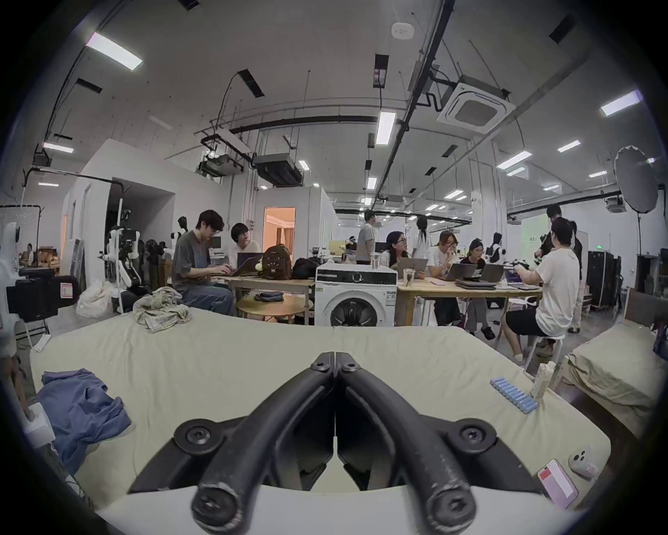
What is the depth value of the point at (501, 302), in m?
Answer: 2.945 metres
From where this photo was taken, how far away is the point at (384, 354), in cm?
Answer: 72.4 centimetres
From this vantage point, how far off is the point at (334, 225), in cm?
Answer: 794.6 centimetres
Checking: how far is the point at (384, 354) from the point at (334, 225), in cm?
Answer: 751.0 centimetres
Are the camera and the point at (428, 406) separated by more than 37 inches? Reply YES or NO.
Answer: NO
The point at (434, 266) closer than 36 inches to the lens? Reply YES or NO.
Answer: NO
